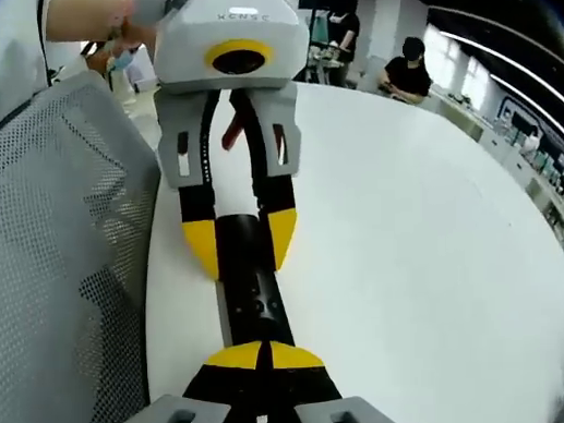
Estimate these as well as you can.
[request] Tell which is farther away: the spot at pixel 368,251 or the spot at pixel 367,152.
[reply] the spot at pixel 367,152
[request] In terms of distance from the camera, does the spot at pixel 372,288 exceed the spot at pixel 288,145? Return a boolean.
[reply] true
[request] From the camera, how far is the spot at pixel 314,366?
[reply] about 78 mm
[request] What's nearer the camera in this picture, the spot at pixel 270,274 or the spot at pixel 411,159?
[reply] the spot at pixel 270,274
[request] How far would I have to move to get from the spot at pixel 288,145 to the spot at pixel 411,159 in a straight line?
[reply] about 333 mm
